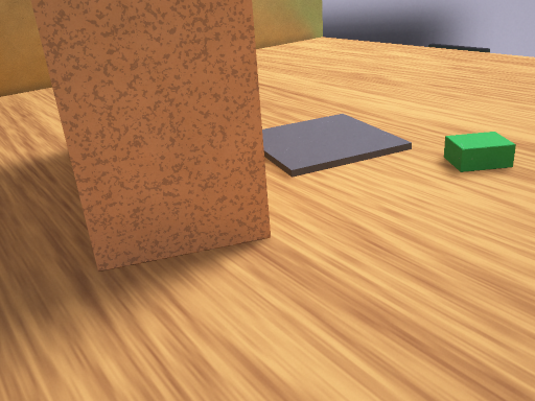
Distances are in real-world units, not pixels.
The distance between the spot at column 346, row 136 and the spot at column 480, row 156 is 11.8 centimetres.
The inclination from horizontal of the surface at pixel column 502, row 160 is 90 deg.
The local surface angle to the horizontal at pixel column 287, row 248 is 0 deg.
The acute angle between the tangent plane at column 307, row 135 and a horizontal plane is 0 deg.
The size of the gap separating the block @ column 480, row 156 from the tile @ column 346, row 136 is 3.0 centimetres.
